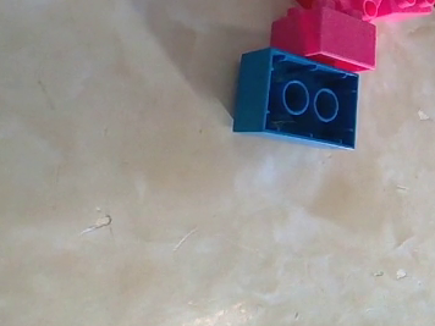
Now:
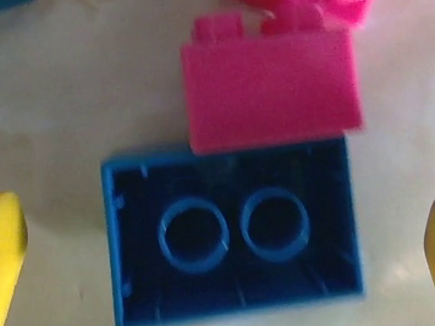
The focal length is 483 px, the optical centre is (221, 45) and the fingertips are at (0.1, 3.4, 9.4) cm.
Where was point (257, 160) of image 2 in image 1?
[322, 75]
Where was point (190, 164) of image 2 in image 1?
[300, 64]
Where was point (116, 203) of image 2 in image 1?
[272, 67]
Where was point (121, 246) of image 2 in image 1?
[270, 89]
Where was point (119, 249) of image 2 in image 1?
[269, 90]
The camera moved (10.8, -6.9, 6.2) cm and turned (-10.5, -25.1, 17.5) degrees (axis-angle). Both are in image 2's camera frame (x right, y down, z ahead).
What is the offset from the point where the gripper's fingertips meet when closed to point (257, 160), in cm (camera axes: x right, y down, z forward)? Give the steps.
Same point in image 1: (322, 75)
Lens distortion: small
With the camera's turn undone = (322, 75) rotated by (10.5, 25.1, -17.5) degrees = (574, -95)
Disparity in x = 574 - 257 = 317 px
Pixels from centre = 574 - 221 = 353 px
Depth = (focal length * move right - pixels from centre * move ahead) / disparity = (483 * 10.8 - 353 * 6.2) / 317 = (5216.4 - 2188.6) / 317 = 3027.8 / 317 = 9.6 cm
Right of the camera = (x - centre x) * depth / focal length = (257 - 221) * 9.6 / 483 = 0.7 cm
Down from the camera = (y - centre y) * depth / focal length = (160 - 45) * 9.6 / 483 = 2.3 cm
From the fingertips = (right, down, depth) - fingertips = (0.7, 2.3, 9.6) - (0.1, 3.4, 9.4) = (0.6, -1.1, 0.2) cm
Between the fingers? maybe
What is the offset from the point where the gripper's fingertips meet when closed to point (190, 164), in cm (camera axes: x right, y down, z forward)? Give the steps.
Same point in image 1: (300, 64)
Lens distortion: small
With the camera's turn undone = (300, 64) rotated by (10.5, 25.1, -17.5) degrees = (539, -98)
Disparity in x = 539 - 190 = 349 px
Pixels from centre = 539 - 221 = 318 px
Depth = (focal length * move right - pixels from centre * move ahead) / disparity = (483 * 10.8 - 318 * 6.2) / 349 = (5216.4 - 1971.6) / 349 = 3244.8 / 349 = 9.3 cm
Right of the camera = (x - centre x) * depth / focal length = (190 - 221) * 9.3 / 483 = -0.6 cm
Down from the camera = (y - centre y) * depth / focal length = (164 - 45) * 9.3 / 483 = 2.3 cm
From the fingertips = (right, down, depth) - fingertips = (-0.6, 2.3, 9.3) - (0.1, 3.4, 9.4) = (-0.7, -1.1, -0.1) cm
Between the fingers? maybe
